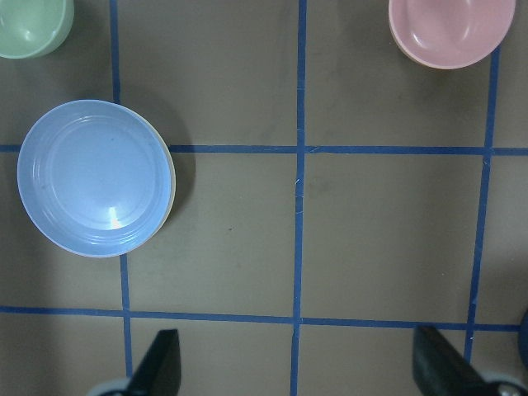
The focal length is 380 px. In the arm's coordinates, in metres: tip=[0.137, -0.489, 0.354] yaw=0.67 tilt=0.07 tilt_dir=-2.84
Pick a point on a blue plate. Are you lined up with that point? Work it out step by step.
Blue plate: pixel (96, 175)
Going straight down, the gripper lands at: (293, 217)
Error right in the picture ≈ -0.269 m
Error up in the picture ≈ 0.064 m
Picture right, in the arm's axes = (cos(yaw), sin(yaw)) = (cos(0.67), sin(0.67)) = (0.784, 0.621)
Picture up, in the arm's axes = (-sin(yaw), cos(yaw)) = (-0.621, 0.784)
Move = error right × picture right + error up × picture up = -0.269 × (0.784, 0.621) + 0.064 × (-0.621, 0.784) = (-0.251, -0.117) m
Target = tip + move = (0.137, -0.489) + (-0.251, -0.117) = (-0.114, -0.606) m
Distance to move = √((-0.251)² + (-0.117)²) = 0.277 m
Lined up (within 0.02 m)? 0.277 ≥ 0.02, so no
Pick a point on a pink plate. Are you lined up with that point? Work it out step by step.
Pink plate: pixel (440, 33)
Going straight down, the gripper lands at: (293, 217)
Error right in the picture ≈ 0.182 m
Error up in the picture ≈ 0.227 m
Picture right, in the arm's axes = (cos(yaw), sin(yaw)) = (cos(0.67), sin(0.67)) = (0.784, 0.621)
Picture up, in the arm's axes = (-sin(yaw), cos(yaw)) = (-0.621, 0.784)
Move = error right × picture right + error up × picture up = 0.182 × (0.784, 0.621) + 0.227 × (-0.621, 0.784) = (0.002, 0.291) m
Target = tip + move = (0.137, -0.489) + (0.002, 0.291) = (0.139, -0.198) m
Distance to move = √(0.002² + 0.291²) = 0.291 m
Lined up (within 0.02 m)? 0.291 ≥ 0.02, so no
